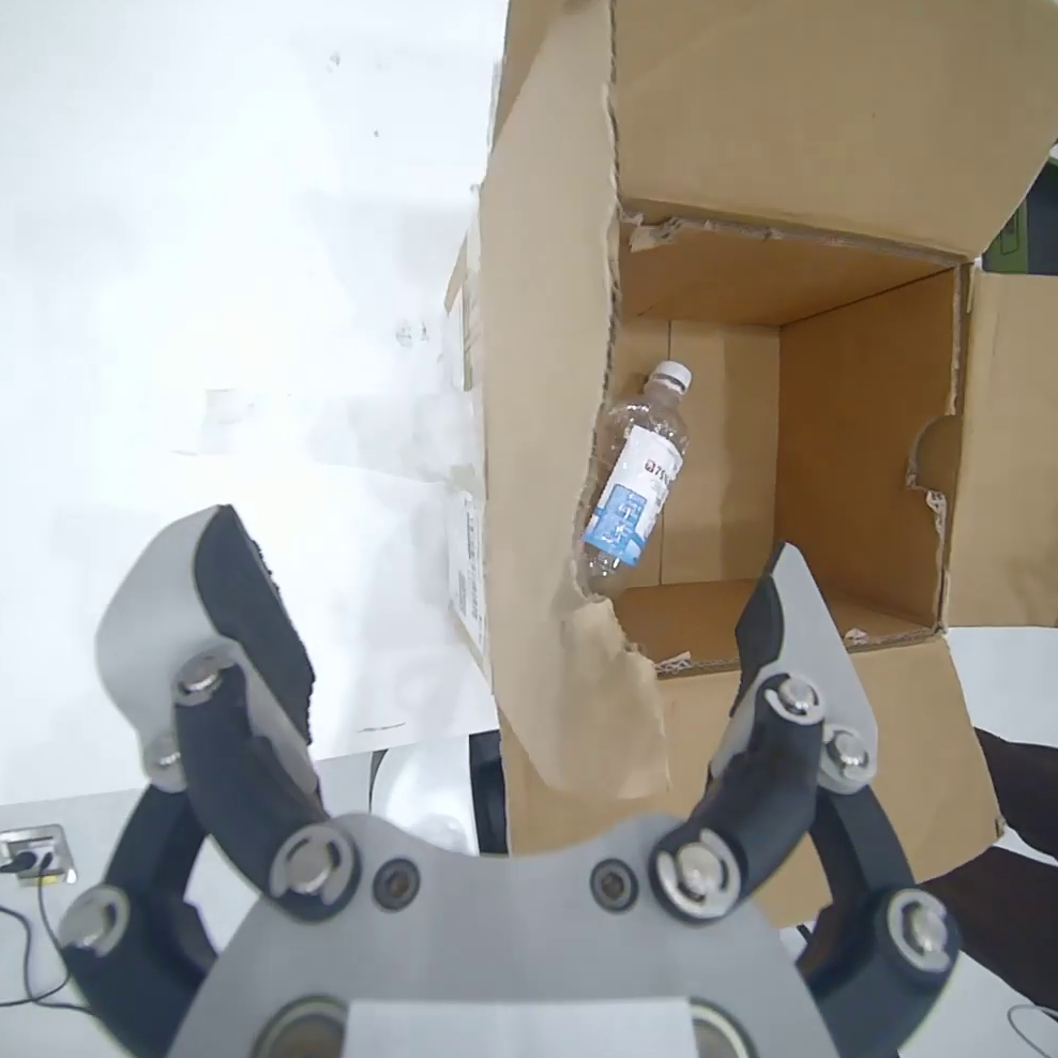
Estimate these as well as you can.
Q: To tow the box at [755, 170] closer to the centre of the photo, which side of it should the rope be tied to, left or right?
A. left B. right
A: A
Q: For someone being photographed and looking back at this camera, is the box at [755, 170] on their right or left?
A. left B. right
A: A
